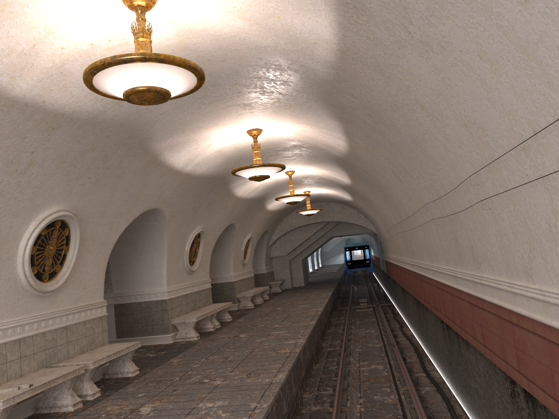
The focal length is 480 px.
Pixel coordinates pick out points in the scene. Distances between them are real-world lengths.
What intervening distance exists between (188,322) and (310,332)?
277 centimetres

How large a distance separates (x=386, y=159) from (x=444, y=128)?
333 centimetres

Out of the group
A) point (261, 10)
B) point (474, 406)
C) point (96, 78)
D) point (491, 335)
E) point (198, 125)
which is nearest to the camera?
point (96, 78)

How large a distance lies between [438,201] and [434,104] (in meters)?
2.42

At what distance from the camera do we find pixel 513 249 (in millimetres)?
3908

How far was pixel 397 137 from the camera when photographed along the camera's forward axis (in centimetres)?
599

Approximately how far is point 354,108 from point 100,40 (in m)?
3.10

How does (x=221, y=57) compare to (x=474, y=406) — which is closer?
(x=221, y=57)

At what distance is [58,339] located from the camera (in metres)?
6.86

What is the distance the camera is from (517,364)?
429 centimetres

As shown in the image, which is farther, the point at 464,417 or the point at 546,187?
the point at 464,417

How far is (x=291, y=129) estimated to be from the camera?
29.1 ft

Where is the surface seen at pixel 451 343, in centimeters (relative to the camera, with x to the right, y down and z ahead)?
(290, 227, 818)

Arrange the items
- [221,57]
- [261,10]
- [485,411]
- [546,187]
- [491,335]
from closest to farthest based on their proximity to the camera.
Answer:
[546,187]
[261,10]
[491,335]
[221,57]
[485,411]

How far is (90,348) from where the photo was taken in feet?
25.0

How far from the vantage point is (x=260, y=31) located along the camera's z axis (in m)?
4.81

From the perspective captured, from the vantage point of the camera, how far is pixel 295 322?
1202 centimetres

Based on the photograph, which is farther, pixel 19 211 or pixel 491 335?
pixel 19 211

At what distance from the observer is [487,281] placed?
16.0 ft

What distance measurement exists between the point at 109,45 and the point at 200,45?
3.08 feet

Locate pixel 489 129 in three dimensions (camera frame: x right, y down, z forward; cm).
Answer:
(146, -56, 338)

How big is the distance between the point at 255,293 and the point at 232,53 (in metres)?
12.6

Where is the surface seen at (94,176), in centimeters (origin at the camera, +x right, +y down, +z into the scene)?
(-267, -48, 701)
